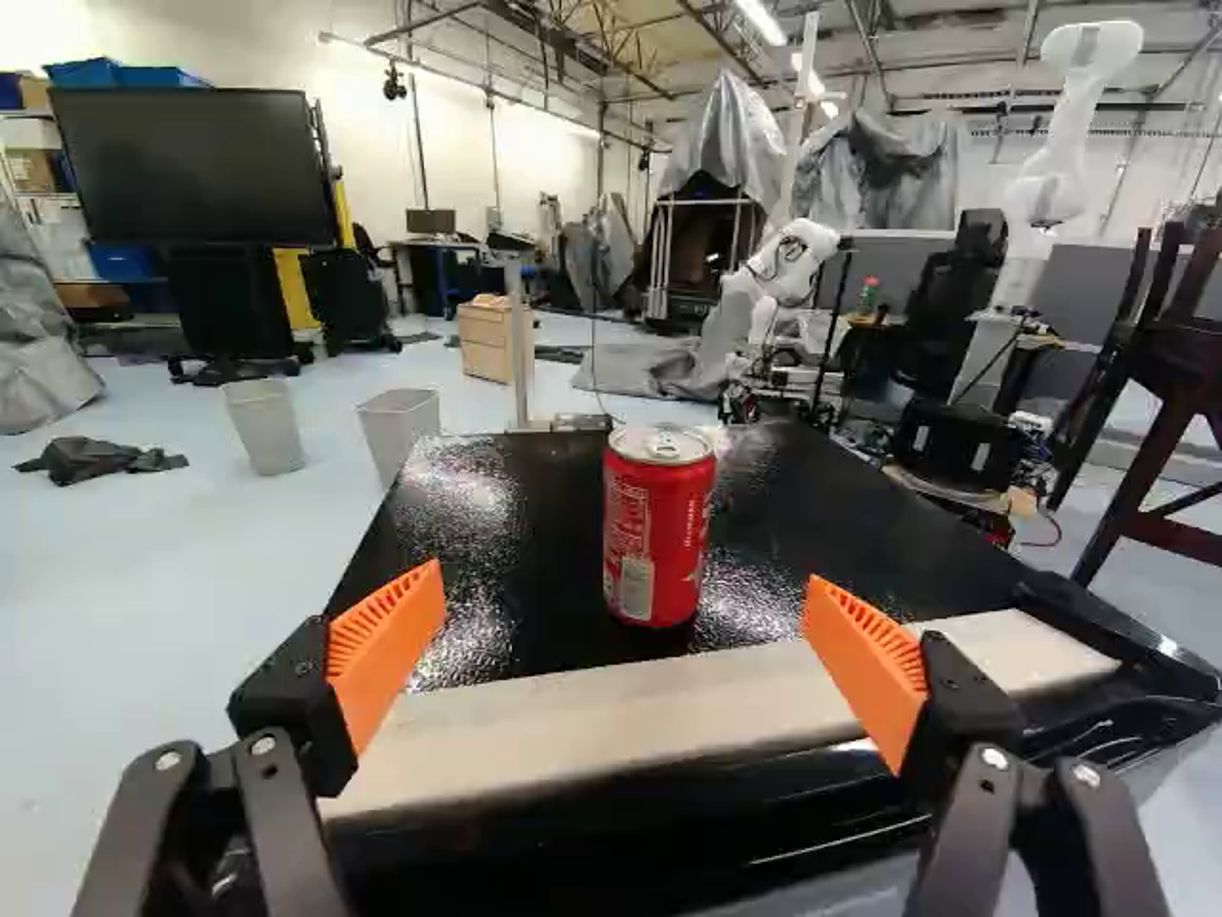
**narrower than 0.024 metres, the red can at (x=659, y=533)?**
Nope

**How far away from the viewer does the pale panel at (x=634, y=585) sit? Round it.**
Around 0.25 metres

**Tell me how far into the scene the red can at (x=659, y=533) sits, measured from the camera. Round it.**
Around 0.23 metres

**What is the longest dimension of the red can at (x=659, y=533)? Round it.**
Around 0.11 metres

